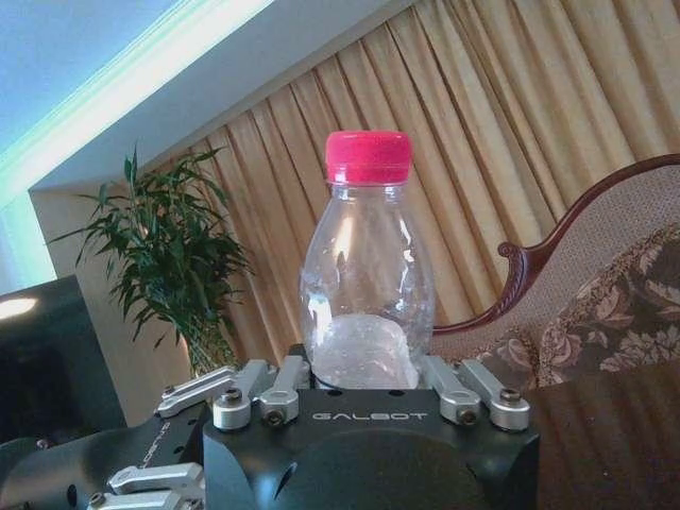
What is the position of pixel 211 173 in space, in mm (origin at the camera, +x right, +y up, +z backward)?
(-864, 589, -2905)

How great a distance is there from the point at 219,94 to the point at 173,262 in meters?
0.982

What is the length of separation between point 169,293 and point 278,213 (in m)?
0.907

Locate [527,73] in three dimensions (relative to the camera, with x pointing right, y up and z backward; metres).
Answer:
(0.978, 0.938, -2.104)

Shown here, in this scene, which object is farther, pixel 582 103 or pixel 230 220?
pixel 230 220

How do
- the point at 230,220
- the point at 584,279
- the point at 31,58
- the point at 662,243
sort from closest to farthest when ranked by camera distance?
the point at 662,243 → the point at 584,279 → the point at 31,58 → the point at 230,220

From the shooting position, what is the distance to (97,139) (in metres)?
2.262

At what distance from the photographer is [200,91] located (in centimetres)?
221.4

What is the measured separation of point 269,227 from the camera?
2.766 m

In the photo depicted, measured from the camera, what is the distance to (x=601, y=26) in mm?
1966

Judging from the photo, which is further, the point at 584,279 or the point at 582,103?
the point at 582,103

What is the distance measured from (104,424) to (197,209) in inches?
48.80

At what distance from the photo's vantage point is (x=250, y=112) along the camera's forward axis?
2.750 metres

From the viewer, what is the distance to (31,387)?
6.916ft

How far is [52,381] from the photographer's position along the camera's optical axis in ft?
7.070

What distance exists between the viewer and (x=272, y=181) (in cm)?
272.6

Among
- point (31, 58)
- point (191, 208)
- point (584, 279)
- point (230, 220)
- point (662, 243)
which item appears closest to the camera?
point (662, 243)

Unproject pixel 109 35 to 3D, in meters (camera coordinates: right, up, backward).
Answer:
(-1.041, 1.027, -1.902)

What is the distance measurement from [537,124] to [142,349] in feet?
9.030

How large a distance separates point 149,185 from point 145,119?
14.16 inches

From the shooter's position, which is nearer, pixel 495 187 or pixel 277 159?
pixel 495 187

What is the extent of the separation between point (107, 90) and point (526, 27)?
2.172 meters

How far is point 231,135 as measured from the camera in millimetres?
2826
